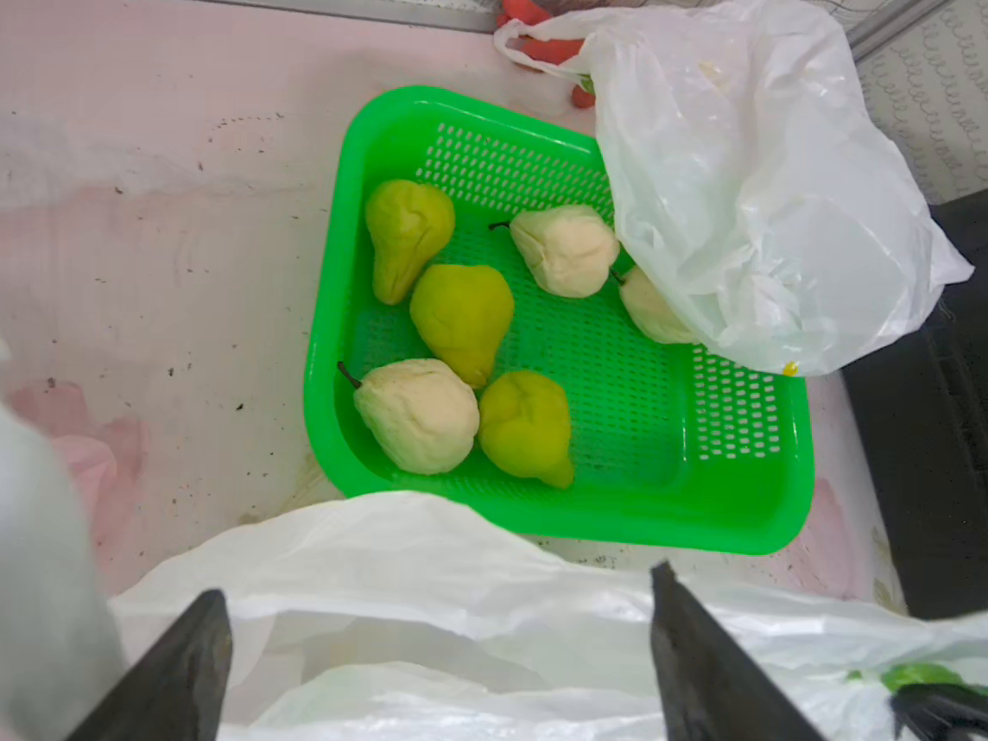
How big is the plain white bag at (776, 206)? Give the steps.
Real size ≈ 30.0 cm
Edge pixels: (649, 6), (869, 352)
Size in the image = sqrt((869 - 649)^2 + (352 - 6)^2) = 410 px
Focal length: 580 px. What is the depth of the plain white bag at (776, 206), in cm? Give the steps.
Depth = focal length * real size / size in the image = 580 * 30.0 / 410 = 42.4 cm
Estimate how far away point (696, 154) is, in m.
0.441
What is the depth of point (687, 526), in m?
0.379
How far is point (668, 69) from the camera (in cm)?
45.3
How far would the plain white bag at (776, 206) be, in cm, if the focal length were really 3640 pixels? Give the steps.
Depth = focal length * real size / size in the image = 3640 * 30.0 / 410 = 266.3 cm
